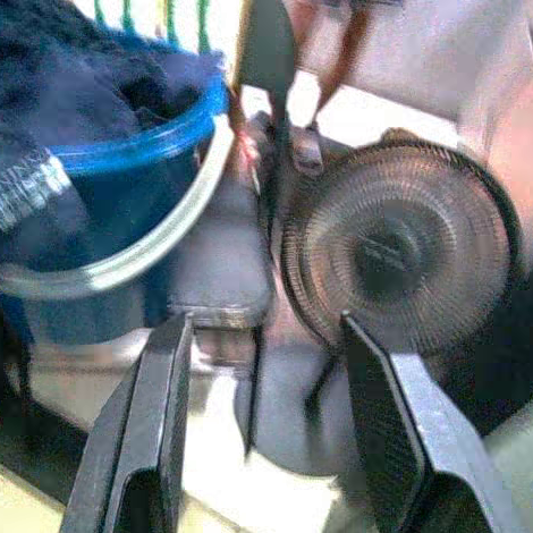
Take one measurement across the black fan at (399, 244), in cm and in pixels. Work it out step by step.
Physical span ≈ 30.6 cm
Edges: (284, 234), (519, 256)
Span in the image = √((519 − 284)² + (256 − 234)²) = 236 px
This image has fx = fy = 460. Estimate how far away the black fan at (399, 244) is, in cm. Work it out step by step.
Distance from the camera = focal length × physical span ÷ span in the image = 460 × 30.6 ÷ 236 = 59.6 cm
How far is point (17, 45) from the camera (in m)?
0.393
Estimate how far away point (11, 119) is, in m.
0.348
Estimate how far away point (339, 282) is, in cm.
66.9
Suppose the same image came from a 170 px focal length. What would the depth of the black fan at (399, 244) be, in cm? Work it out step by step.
Distance from the camera = focal length × physical span ÷ span in the image = 170 × 30.6 ÷ 236 = 22.0 cm
